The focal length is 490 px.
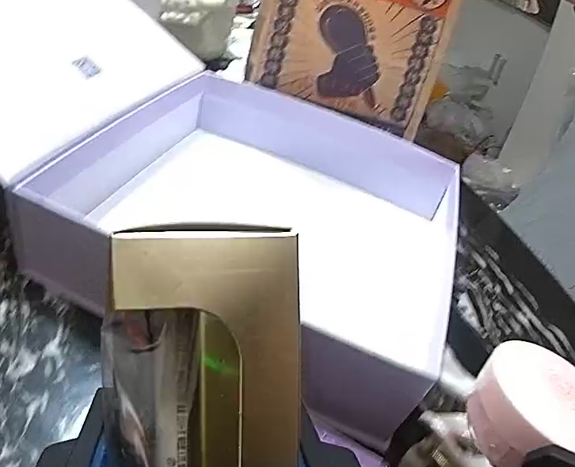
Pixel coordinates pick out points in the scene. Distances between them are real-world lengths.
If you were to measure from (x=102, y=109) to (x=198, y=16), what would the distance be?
0.271 meters

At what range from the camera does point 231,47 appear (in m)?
0.607

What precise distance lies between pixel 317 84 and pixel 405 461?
29.6 cm

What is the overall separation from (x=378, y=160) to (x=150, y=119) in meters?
0.178

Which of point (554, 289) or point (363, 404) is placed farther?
point (554, 289)

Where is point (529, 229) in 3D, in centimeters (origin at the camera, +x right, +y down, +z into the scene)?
(46.1, -1.6, 84.2)

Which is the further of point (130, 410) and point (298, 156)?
point (298, 156)

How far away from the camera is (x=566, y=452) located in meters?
0.095

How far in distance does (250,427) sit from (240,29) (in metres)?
0.653

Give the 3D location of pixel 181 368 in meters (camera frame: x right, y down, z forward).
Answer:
(-0.019, 0.025, 0.085)

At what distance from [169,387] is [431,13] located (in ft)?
1.217

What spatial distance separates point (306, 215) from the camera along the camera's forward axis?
35.1cm

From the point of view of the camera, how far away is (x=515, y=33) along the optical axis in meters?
1.977

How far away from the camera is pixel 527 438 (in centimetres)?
10.3

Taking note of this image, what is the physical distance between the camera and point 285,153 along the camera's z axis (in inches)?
15.91

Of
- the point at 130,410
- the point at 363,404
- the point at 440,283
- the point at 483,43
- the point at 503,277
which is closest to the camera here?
the point at 130,410

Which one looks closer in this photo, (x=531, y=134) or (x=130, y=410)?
(x=130, y=410)

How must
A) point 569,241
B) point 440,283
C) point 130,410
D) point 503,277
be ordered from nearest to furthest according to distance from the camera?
point 130,410, point 440,283, point 503,277, point 569,241

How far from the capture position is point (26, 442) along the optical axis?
0.571 ft

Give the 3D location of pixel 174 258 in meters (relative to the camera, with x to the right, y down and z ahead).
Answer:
(-0.020, 0.004, 0.087)

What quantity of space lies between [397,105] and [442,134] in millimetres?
1647

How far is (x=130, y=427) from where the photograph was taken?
83 mm

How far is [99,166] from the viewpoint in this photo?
0.936 ft
